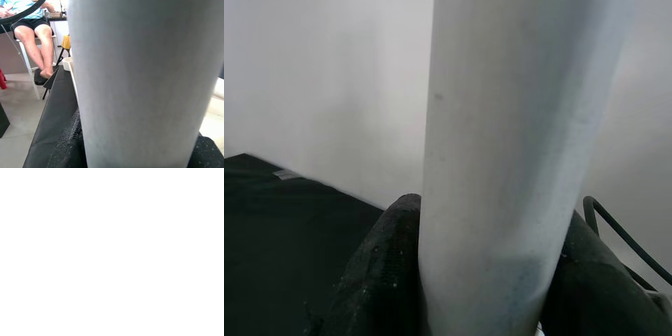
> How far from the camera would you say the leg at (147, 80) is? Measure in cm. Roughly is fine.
5
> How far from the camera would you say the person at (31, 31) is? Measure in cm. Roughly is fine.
107
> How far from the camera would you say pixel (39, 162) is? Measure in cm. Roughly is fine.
19
